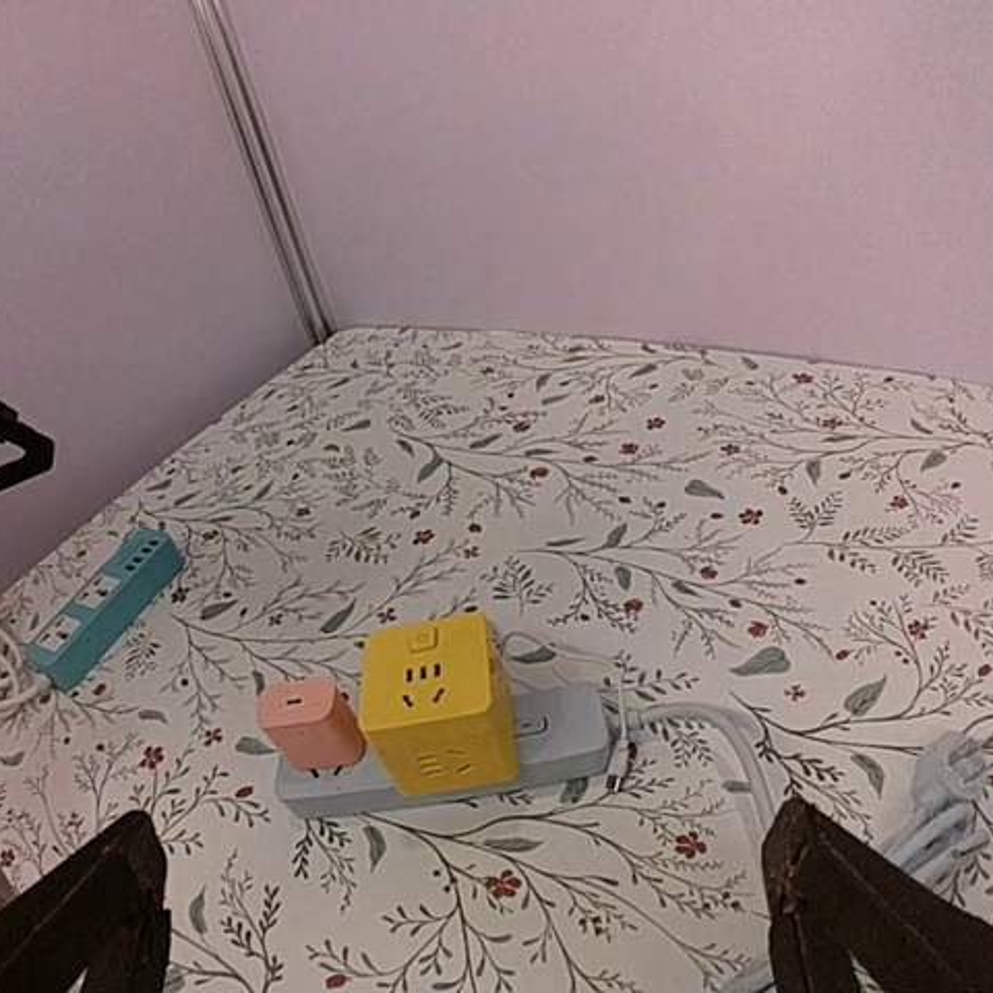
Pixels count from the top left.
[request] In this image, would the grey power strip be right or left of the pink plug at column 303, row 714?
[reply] right
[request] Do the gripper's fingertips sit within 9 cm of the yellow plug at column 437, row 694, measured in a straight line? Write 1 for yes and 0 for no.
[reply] 0
